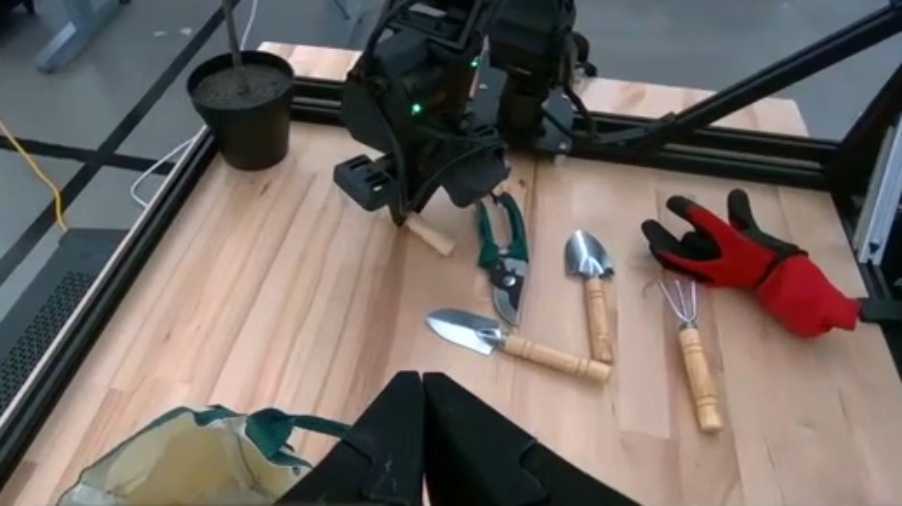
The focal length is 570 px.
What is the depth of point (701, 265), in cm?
54.3
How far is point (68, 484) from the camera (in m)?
0.452
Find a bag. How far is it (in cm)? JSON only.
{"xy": [207, 458], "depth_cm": 35.3}
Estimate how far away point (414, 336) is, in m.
0.534
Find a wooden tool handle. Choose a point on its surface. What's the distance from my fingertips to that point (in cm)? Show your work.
Where the fingertips would meet: pixel (425, 402), depth ≈ 11.0 cm
Wooden tool handle: pixel (574, 366), depth ≈ 49.3 cm
Forward = object depth - fingertip depth = 49.3 - 11.0 = 38.3 cm
Right of the fingertips ≈ 16.7 cm
Down from the fingertips ≈ 3.5 cm
Total distance = √(forward² + right² + down²) = √(38.3² + 16.7² + 3.5²) = 41.9 cm
